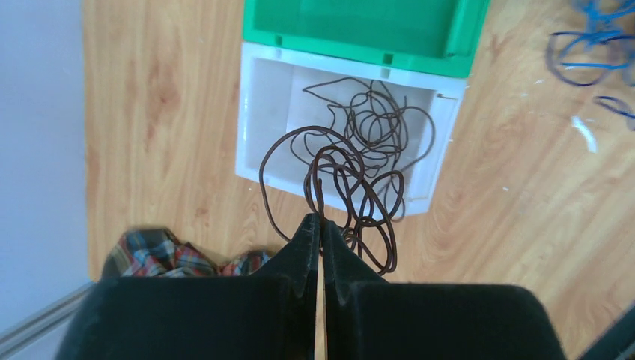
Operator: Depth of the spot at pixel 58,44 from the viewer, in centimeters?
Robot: 42.1 centimeters.
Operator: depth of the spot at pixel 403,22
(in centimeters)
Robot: 28.4 centimeters.
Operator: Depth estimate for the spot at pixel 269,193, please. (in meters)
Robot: 0.402 meters.
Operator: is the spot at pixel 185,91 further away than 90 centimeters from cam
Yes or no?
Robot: No.
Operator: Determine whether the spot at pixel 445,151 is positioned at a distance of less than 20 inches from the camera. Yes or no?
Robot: Yes.
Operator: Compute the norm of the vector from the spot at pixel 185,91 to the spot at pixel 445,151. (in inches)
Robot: 12.5 inches.
